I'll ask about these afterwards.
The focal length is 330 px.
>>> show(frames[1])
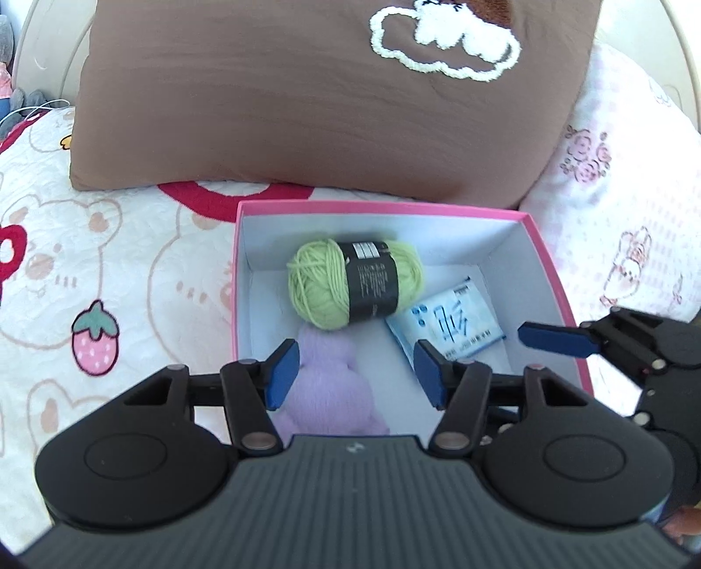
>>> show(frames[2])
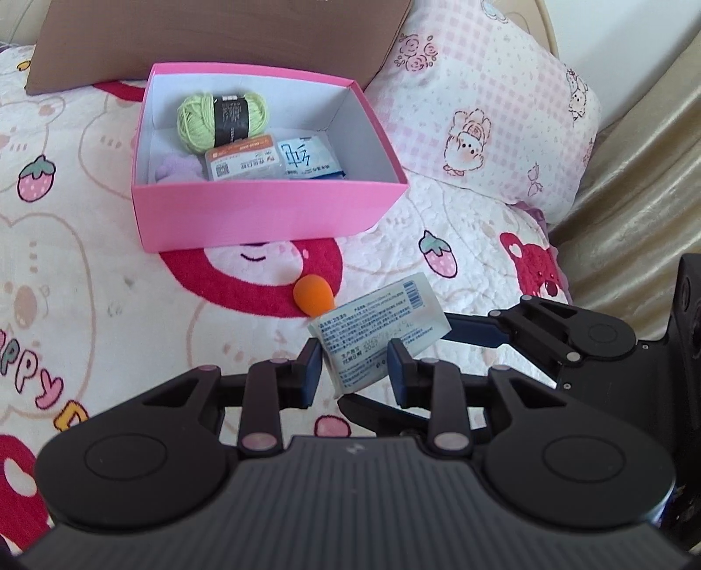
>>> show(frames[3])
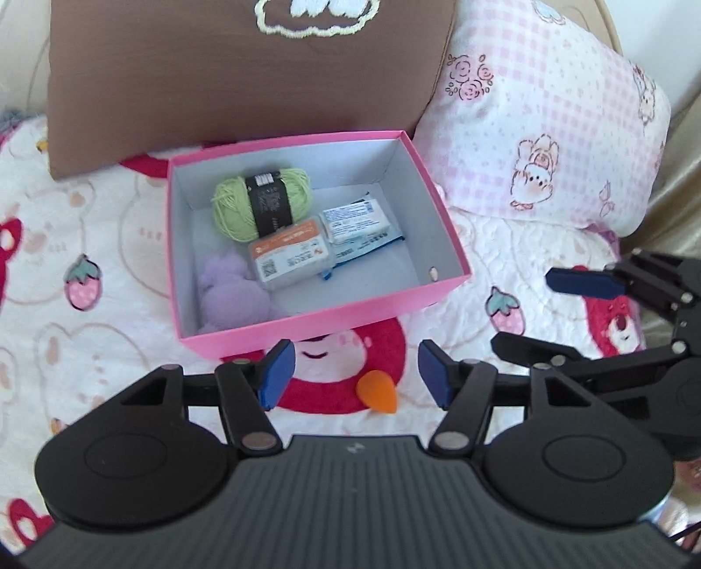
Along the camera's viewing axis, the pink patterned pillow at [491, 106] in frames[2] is 52.4 centimeters out.
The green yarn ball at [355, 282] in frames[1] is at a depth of 26.4 centimeters.
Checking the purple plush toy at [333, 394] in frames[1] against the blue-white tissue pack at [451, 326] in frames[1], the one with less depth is the purple plush toy.
